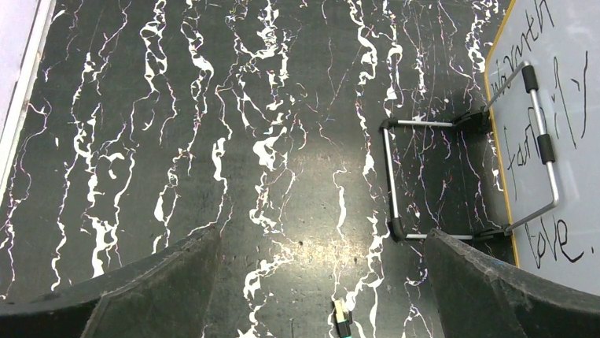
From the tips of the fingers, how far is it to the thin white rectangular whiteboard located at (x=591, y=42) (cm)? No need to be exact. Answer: 24 cm
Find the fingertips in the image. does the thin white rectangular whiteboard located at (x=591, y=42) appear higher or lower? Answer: higher
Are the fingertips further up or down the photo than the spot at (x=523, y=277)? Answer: up
